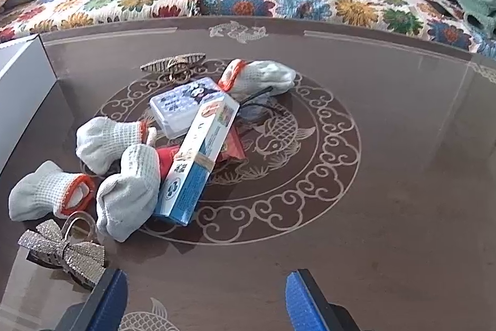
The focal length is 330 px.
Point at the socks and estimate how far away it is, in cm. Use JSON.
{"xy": [129, 193], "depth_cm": 28.6}
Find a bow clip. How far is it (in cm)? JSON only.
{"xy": [66, 251], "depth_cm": 26.9}
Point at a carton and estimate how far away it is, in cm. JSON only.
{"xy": [198, 162], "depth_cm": 31.1}
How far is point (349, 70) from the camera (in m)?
0.473
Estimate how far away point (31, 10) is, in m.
1.113
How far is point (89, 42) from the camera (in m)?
0.633
